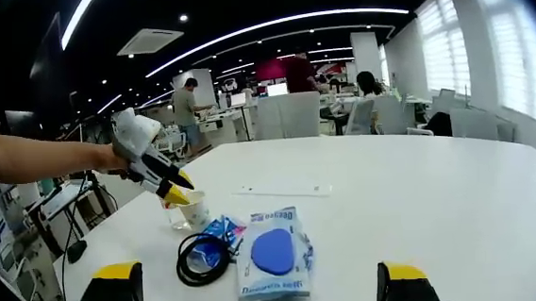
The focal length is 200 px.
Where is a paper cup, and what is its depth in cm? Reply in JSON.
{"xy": [195, 212], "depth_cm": 43.3}
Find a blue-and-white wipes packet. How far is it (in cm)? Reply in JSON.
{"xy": [259, 285], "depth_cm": 28.9}
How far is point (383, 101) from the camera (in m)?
1.645
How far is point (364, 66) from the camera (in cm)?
439.4
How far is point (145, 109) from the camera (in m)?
5.409
